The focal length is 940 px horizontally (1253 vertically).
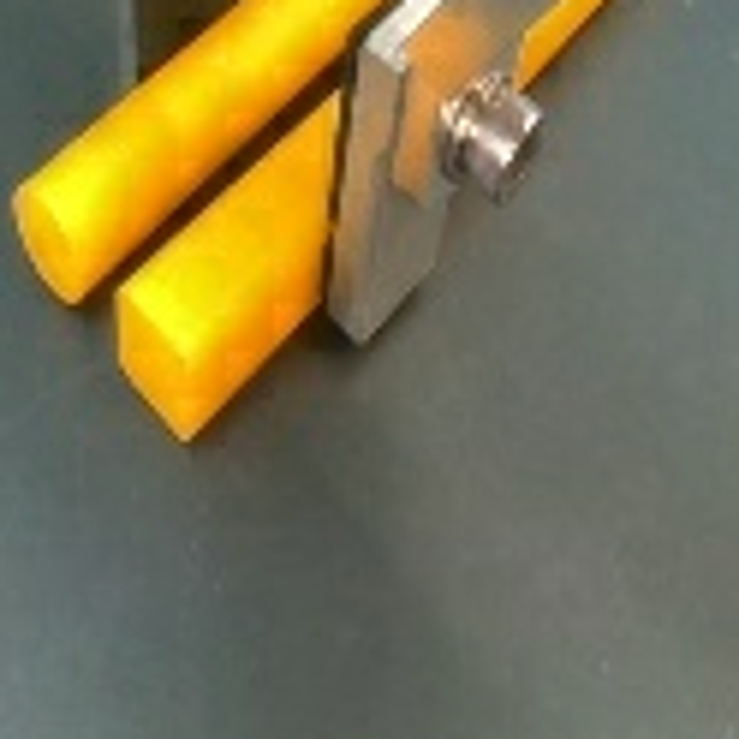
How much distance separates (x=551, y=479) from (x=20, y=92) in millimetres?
100

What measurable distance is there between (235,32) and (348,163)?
37mm

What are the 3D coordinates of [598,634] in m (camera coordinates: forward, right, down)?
(0.129, 0.030, 0.026)

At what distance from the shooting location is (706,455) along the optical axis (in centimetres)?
14.6

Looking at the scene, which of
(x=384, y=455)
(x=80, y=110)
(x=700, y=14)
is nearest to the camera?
(x=384, y=455)

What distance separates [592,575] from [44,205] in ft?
0.281

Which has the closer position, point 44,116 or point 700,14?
point 44,116

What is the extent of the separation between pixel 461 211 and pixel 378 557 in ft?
0.173

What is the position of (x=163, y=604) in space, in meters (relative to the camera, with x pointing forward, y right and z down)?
(0.119, -0.027, 0.023)

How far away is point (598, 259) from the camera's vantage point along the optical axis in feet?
0.529

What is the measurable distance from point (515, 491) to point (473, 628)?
18mm

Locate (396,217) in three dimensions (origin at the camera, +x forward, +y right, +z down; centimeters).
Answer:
(13.2, 0.3, -1.6)

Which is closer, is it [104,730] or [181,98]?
[104,730]

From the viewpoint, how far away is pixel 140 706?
11.2 centimetres

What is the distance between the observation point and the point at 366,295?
5.37 inches

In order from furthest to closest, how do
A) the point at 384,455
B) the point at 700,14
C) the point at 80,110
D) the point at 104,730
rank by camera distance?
the point at 700,14 > the point at 80,110 > the point at 384,455 > the point at 104,730

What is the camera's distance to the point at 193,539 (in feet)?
0.405

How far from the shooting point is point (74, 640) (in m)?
0.114

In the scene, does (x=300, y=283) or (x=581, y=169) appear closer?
(x=300, y=283)

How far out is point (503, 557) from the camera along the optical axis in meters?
0.132

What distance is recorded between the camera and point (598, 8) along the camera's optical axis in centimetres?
19.3

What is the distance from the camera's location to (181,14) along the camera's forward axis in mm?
150

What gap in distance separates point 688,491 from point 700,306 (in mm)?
28
